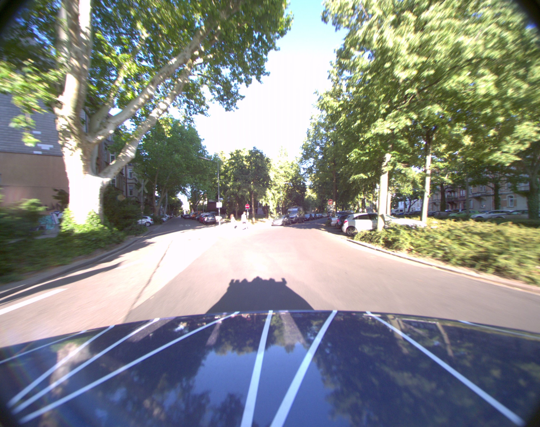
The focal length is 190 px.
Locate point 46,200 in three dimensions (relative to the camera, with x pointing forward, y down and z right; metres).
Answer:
(20.80, -1.67, -24.62)

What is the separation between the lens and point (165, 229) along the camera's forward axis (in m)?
21.2

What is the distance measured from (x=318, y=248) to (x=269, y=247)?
213 centimetres

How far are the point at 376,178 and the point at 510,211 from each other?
23.0m

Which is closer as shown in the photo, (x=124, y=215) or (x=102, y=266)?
(x=102, y=266)

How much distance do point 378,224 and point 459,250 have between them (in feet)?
11.1

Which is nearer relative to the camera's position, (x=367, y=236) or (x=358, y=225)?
(x=367, y=236)

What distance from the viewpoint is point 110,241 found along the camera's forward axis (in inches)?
351

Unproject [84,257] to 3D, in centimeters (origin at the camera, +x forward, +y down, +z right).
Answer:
(697, 153, -685)

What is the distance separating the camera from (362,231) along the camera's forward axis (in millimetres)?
9774

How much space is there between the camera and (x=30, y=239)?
5.01 meters

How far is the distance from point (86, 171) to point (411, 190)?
61071 millimetres

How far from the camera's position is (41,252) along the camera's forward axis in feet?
21.5

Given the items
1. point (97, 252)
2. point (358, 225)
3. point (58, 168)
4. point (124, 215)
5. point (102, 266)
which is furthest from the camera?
point (58, 168)

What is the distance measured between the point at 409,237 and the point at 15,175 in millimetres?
34751

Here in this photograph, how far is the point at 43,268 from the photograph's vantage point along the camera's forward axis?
545 cm

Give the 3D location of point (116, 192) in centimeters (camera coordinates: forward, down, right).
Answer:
(1291, -154, -1055)

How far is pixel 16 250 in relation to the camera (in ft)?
15.4

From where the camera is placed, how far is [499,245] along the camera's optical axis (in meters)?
5.18

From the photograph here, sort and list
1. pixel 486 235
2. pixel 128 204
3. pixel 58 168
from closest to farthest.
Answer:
pixel 486 235 → pixel 128 204 → pixel 58 168

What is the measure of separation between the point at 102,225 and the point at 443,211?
44.7m

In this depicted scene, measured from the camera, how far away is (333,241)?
10.3m

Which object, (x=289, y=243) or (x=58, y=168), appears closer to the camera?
(x=289, y=243)
